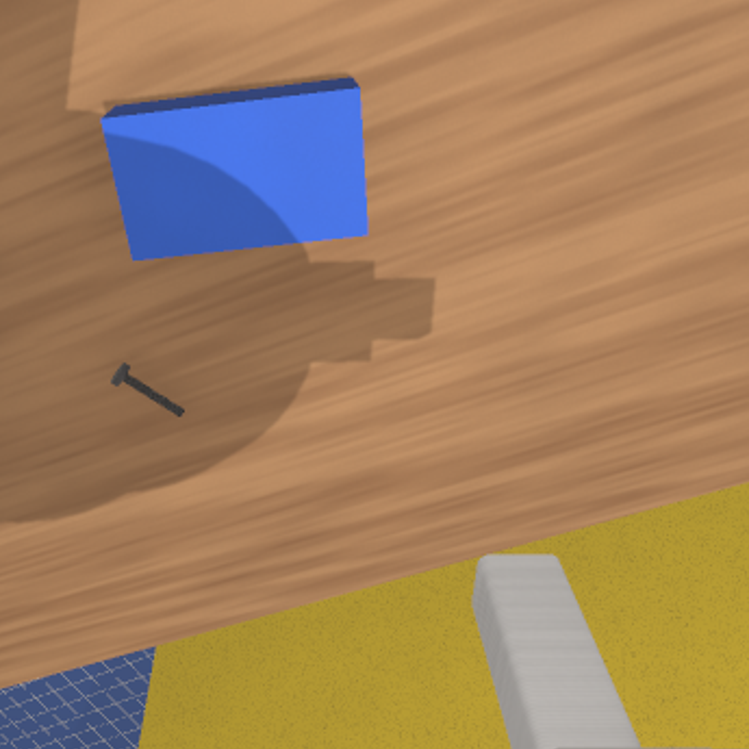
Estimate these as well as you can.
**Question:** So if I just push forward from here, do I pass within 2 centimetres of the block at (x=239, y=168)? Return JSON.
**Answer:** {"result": false}

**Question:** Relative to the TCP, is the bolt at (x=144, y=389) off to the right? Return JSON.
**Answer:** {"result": false}

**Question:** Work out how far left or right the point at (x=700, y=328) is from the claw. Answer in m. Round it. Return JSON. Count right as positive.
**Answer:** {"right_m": 0.13}

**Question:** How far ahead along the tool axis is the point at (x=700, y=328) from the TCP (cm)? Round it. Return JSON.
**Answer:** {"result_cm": 11}

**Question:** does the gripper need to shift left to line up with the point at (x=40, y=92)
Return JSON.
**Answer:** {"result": true}

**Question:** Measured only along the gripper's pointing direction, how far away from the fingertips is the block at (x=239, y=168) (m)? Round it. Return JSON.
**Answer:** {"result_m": 0.09}

